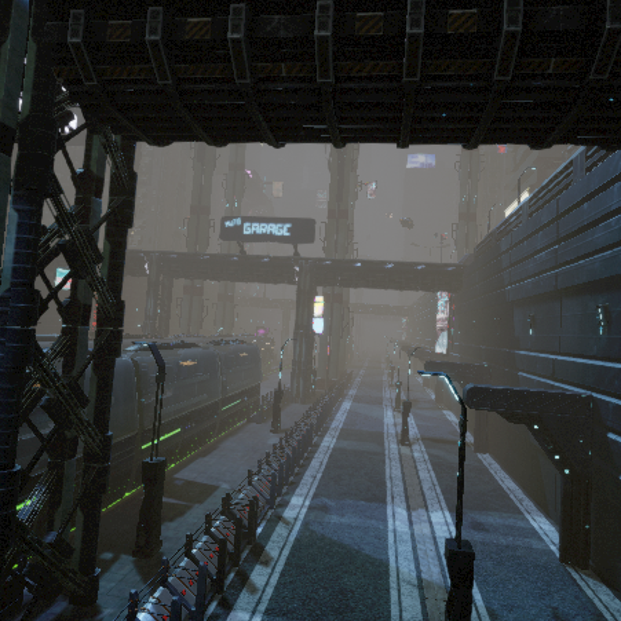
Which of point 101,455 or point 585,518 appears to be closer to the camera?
point 101,455

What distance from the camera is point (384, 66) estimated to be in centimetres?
663

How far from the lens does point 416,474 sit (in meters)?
20.2

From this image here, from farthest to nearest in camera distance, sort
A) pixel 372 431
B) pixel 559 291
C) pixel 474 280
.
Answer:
pixel 474 280 > pixel 372 431 > pixel 559 291

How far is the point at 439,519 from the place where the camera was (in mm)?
15416

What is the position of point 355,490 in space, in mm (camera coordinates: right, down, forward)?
(1846, 7199, 17742)

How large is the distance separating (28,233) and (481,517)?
16245mm

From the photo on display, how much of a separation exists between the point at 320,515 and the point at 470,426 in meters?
18.7

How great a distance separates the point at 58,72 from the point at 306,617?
1183 cm

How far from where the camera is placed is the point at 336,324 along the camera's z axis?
151 ft

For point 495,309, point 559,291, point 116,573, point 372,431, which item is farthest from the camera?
point 372,431

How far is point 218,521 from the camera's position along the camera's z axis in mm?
12716

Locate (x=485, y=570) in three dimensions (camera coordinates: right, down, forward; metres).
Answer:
(4.85, 7.18, 12.21)

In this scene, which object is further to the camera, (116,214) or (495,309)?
(495,309)

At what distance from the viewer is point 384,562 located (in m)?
12.4

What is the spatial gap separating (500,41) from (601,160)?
36.0 feet

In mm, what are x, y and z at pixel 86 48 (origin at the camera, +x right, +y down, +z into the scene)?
(-3618, -4234, 7130)

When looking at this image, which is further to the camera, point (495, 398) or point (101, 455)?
point (495, 398)

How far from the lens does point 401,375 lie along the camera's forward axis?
68.6m

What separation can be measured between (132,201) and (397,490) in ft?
48.2

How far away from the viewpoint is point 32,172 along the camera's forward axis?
297 inches

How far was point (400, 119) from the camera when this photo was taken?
779cm

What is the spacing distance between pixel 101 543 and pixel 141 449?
4.17 meters
